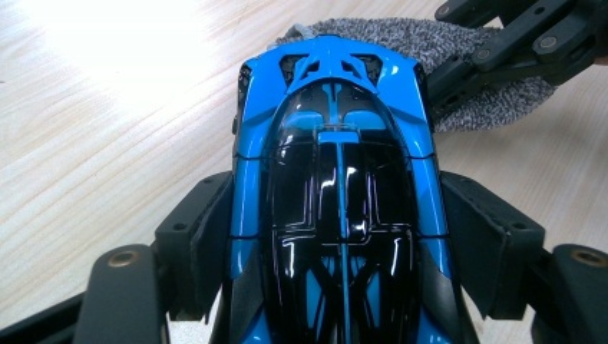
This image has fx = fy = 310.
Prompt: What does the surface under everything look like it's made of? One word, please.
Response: Wood

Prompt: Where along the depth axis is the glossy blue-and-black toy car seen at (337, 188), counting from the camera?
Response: 7.9 cm

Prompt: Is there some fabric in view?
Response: Yes, there is.

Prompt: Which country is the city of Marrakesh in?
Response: It's in Morocco.

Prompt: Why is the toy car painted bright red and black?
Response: It's actually blue and black, not red.

